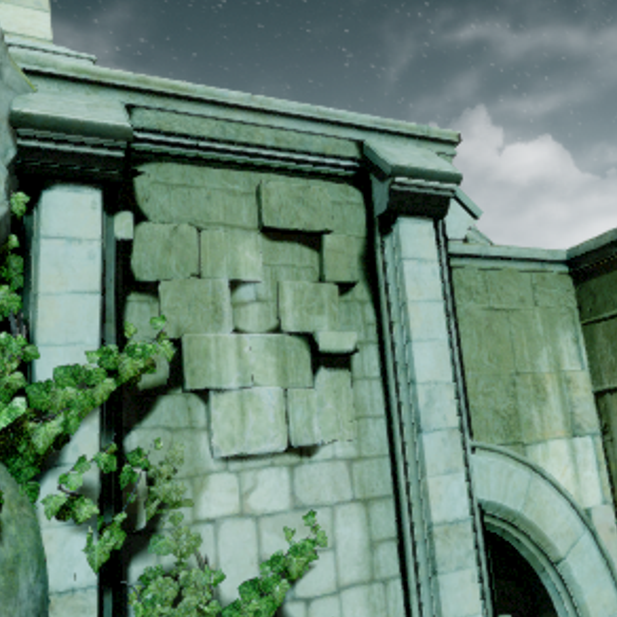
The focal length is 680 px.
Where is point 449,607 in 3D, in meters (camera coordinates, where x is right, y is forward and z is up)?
(1.40, 6.59, -2.88)

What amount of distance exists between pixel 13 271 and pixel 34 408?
43.4 inches

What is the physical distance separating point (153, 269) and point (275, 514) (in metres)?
2.58

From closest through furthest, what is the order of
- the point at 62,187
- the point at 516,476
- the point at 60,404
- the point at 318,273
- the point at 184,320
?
the point at 60,404 < the point at 62,187 < the point at 184,320 < the point at 318,273 < the point at 516,476

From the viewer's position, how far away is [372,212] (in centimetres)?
755

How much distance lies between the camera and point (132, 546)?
611cm

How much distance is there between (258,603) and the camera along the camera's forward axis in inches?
244

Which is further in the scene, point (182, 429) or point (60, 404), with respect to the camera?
point (182, 429)

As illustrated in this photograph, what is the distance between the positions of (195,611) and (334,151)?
472 cm

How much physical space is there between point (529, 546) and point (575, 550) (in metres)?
0.61

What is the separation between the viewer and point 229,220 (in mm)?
7111

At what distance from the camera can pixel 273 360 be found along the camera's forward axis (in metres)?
6.90

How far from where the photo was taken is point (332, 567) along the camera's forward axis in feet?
21.9

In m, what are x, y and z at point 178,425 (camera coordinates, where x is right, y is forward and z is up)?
(-1.12, 6.47, -1.04)

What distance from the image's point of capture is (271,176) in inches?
292

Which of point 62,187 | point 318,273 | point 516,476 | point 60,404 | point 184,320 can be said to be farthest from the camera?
point 516,476

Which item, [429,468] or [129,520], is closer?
[129,520]

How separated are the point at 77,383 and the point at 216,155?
2742 millimetres

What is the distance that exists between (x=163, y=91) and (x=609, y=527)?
24.3 ft

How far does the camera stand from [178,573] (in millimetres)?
6187

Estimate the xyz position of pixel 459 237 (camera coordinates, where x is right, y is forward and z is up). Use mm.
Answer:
(1979, 8484, 924)

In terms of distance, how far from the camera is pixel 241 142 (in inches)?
281

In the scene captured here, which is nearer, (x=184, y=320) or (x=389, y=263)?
(x=184, y=320)
